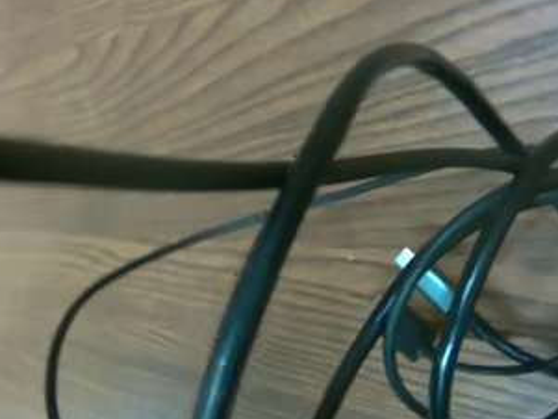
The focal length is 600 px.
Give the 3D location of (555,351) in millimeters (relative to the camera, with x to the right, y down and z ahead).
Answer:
(98, 51, 220)

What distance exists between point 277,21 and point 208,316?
0.503ft

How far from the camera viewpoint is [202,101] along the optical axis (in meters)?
0.321

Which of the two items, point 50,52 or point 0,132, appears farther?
point 0,132

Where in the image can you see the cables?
(534, 308)

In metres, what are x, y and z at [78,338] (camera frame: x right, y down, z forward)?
(-0.136, 0.087, 0.393)

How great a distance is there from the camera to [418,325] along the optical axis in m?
0.239

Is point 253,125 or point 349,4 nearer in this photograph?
point 349,4

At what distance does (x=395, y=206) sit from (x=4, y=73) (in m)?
0.329

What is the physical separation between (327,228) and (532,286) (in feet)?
0.293

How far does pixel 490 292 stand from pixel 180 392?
0.604 ft

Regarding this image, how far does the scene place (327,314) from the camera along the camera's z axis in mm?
276

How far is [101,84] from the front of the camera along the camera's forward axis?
371mm

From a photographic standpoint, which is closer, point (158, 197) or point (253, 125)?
point (253, 125)

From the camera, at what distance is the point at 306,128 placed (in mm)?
282

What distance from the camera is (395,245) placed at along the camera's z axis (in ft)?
0.840

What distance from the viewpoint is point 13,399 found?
0.448 metres

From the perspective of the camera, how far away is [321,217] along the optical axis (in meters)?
0.278
